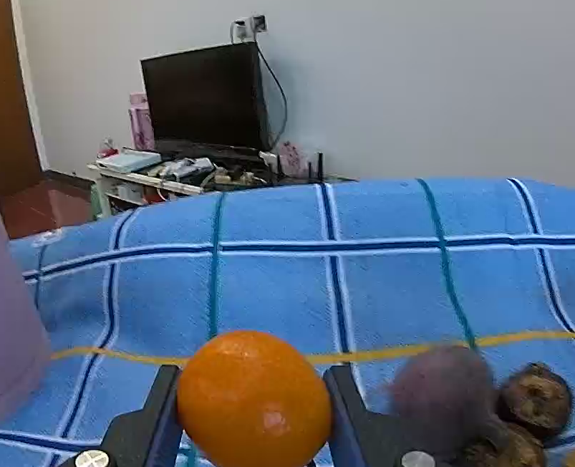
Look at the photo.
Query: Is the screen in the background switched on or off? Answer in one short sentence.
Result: The screen looks switched off.
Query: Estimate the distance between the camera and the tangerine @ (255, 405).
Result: 9 cm
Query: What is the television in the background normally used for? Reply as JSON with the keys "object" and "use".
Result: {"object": "television", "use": "watching programmes and videos"}
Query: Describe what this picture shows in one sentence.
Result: A gripper is at an orange round fruit on a blue cloth with striped lines, with darker purple and brown fruits beside it and a television on a cluttered stand against a pale wall behind.
